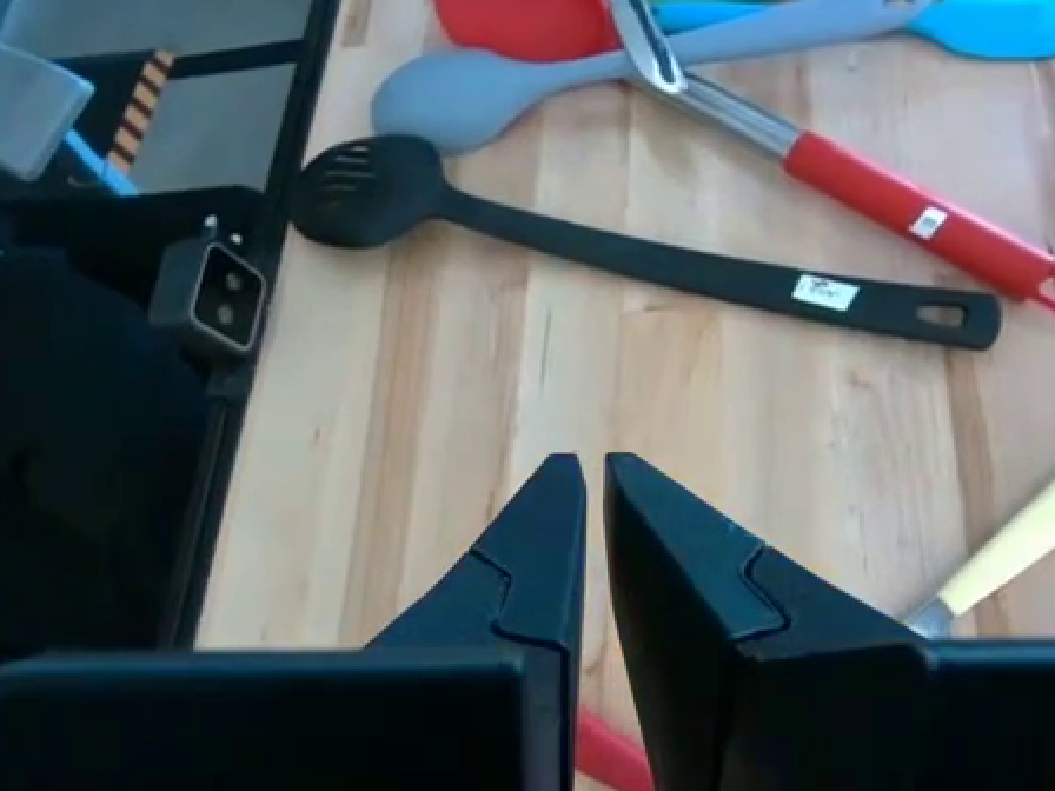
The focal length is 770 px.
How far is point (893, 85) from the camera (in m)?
0.35
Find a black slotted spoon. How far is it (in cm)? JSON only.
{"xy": [375, 189], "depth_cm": 38.3}
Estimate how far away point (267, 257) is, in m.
0.41
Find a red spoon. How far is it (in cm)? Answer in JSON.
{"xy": [521, 5], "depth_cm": 38.8}
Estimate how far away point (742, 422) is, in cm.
31.5
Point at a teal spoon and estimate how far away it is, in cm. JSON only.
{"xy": [1002, 22], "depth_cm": 34.8}
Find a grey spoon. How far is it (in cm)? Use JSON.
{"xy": [453, 97], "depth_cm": 39.0}
